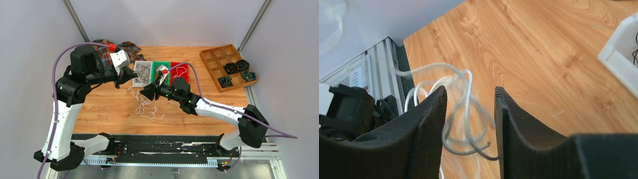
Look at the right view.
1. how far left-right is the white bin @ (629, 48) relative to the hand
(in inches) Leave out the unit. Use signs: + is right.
8.8
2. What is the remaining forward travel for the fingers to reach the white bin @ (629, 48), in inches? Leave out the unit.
6.5
